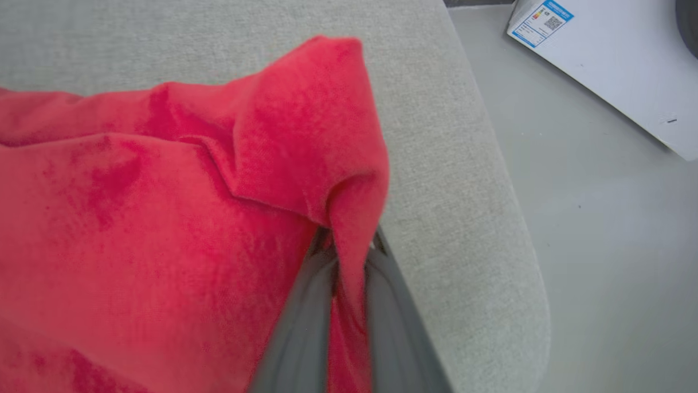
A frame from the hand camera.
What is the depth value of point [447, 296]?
6.4 in
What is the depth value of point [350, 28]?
7.5 in
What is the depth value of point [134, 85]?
5.8 in
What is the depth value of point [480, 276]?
6.7 in
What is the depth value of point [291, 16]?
7.1 in
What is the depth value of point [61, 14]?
5.8 in
